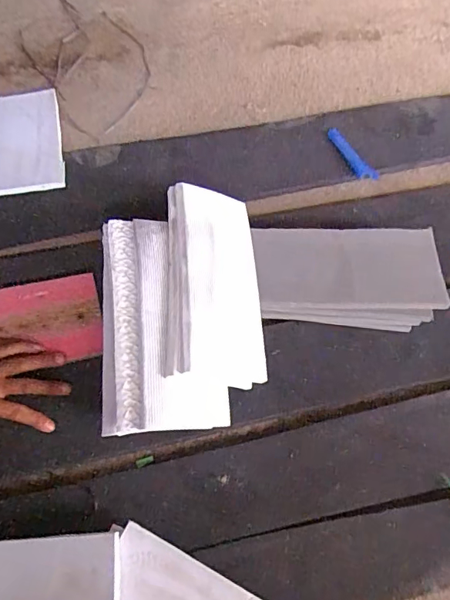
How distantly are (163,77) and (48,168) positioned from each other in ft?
1.06

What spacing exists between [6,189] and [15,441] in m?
0.40

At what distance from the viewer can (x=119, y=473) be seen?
0.59m

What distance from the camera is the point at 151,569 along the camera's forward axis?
51.9 cm

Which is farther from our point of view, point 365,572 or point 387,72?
point 387,72

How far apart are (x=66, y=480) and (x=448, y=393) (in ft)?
1.74

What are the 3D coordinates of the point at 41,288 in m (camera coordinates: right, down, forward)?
(-0.267, -0.016, 0.672)

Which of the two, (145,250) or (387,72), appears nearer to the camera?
(145,250)

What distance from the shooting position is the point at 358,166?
825mm

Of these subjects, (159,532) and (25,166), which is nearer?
(159,532)

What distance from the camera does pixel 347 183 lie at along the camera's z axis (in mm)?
821

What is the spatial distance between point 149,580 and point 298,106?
81.4cm

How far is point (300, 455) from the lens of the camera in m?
0.61

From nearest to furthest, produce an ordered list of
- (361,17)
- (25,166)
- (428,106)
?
1. (25,166)
2. (428,106)
3. (361,17)

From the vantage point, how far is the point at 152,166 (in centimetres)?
82.2

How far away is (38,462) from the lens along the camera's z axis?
1.927ft

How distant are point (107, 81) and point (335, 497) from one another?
0.82 m

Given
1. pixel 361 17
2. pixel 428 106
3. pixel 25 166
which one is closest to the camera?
pixel 25 166

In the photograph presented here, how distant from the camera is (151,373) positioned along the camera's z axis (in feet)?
1.82

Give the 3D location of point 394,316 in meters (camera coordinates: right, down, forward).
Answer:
(0.249, 0.024, 0.678)

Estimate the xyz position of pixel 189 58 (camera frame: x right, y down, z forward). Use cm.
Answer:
(-7.4, -49.7, 95.5)

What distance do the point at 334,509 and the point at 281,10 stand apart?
1.02 m

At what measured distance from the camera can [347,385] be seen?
0.66 meters
